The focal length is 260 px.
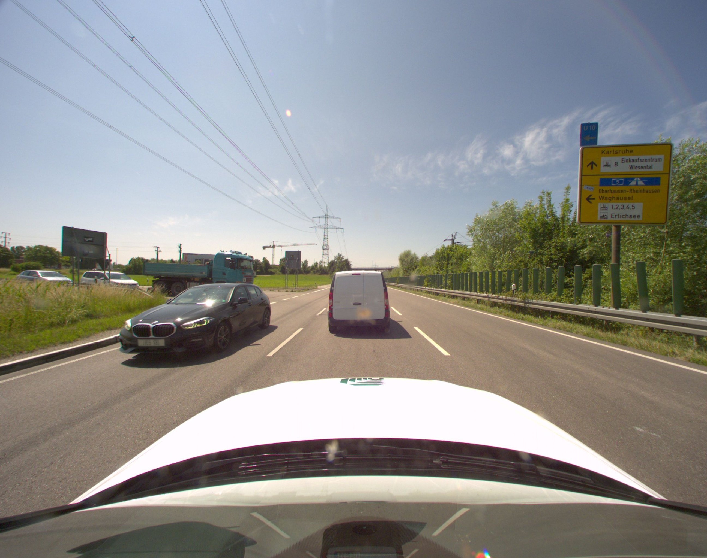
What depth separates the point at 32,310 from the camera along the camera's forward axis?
7337mm

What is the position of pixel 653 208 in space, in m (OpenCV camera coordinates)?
(9.23, -2.14, 8.28)

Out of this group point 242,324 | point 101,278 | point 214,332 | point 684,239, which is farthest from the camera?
point 101,278

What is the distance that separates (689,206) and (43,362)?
56.7 ft

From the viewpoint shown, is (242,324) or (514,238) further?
(514,238)

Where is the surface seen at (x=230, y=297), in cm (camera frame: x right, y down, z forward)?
(-416, 66, 861)

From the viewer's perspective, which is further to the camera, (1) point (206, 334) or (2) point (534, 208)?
(2) point (534, 208)

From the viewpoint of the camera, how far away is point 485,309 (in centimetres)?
1277

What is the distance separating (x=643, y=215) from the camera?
8.31m

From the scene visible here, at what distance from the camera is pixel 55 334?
607cm

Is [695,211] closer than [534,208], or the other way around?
[695,211]

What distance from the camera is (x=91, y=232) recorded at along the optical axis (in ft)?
51.1

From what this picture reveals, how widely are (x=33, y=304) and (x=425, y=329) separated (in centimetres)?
1119

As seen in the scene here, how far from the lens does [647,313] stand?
5.98 meters

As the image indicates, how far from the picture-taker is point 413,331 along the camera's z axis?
753 cm

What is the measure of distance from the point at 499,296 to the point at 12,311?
16842 mm

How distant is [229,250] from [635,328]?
70.2ft

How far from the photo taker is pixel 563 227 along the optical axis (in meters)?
12.8

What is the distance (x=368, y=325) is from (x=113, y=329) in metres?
7.18

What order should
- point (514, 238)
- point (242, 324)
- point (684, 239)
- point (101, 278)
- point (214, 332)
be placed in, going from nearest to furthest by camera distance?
point (214, 332), point (242, 324), point (684, 239), point (514, 238), point (101, 278)

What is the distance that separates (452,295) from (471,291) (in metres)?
3.34

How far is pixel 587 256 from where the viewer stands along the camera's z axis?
1135 centimetres

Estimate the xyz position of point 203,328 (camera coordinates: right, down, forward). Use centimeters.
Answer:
(-362, 119, 617)
